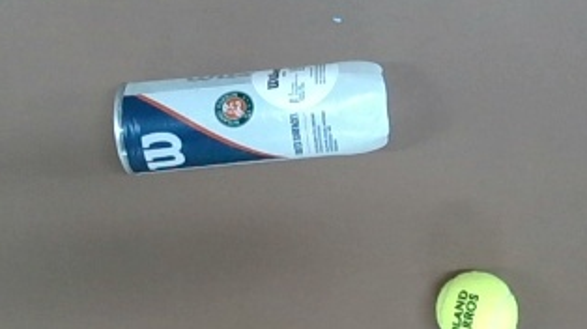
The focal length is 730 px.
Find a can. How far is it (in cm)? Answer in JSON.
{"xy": [320, 109], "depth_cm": 55.6}
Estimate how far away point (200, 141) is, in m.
0.56
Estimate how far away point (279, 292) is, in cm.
65.1
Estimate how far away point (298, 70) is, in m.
0.57
